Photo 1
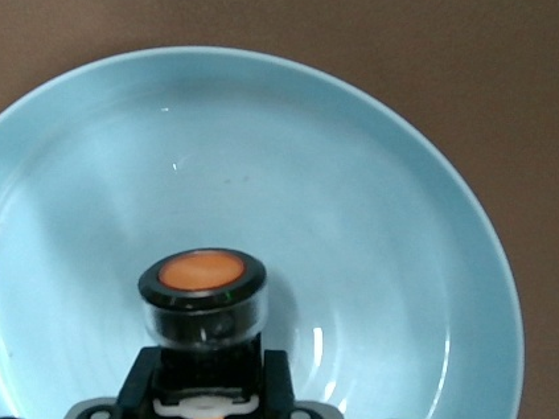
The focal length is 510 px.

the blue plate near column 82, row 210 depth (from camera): 158 millimetres
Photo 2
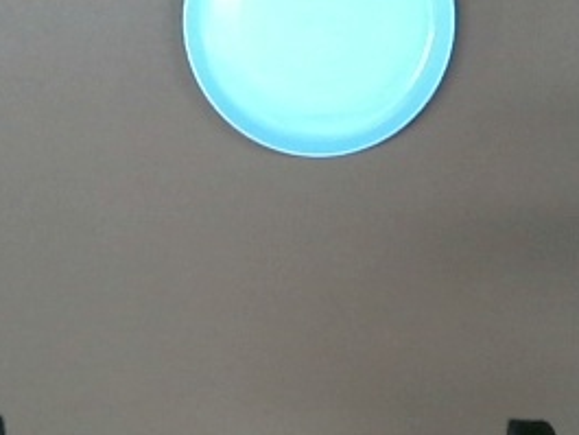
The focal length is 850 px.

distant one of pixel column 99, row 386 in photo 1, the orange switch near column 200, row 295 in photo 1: Pixel column 99, row 386 in photo 1
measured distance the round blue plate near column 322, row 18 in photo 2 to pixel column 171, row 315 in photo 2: 246 millimetres
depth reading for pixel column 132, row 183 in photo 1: 156 millimetres
